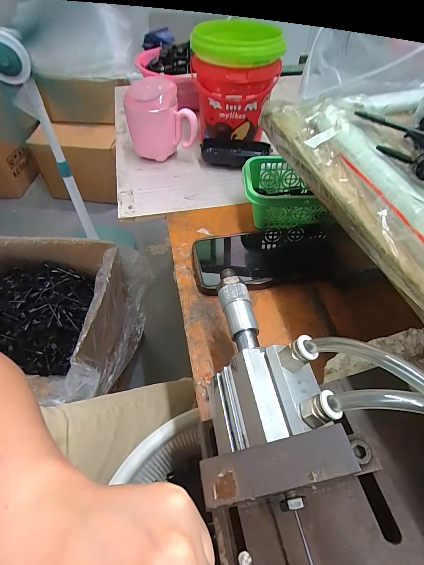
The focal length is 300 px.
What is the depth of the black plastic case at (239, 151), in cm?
48.5
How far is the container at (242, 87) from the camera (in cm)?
46.4
